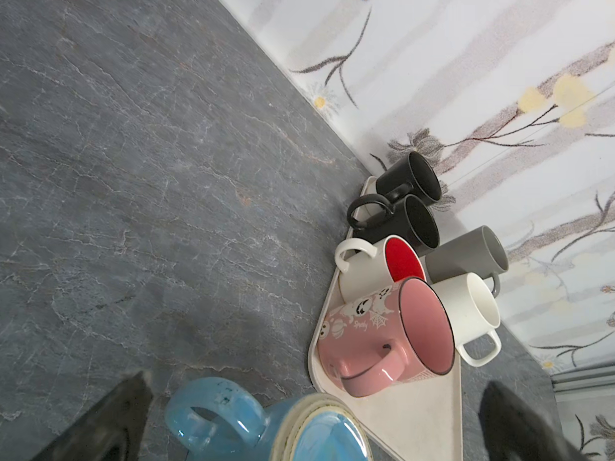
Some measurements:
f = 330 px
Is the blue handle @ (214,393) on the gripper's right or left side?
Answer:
Left.
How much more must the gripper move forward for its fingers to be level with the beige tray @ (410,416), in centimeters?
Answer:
19.9 cm.
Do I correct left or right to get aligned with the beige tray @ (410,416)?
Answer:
Right.
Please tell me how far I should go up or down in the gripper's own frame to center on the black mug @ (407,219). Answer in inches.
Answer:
Down: 4.8 in.
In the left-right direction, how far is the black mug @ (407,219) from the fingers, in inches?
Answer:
Right: 5.0 in.
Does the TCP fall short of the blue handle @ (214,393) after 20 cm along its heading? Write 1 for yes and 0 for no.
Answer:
0
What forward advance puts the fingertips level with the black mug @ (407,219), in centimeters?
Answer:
31.7 cm.
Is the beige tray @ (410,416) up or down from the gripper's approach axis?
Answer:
Down.
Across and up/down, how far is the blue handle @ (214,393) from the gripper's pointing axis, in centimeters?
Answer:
Left: 5.6 cm, down: 9.0 cm.
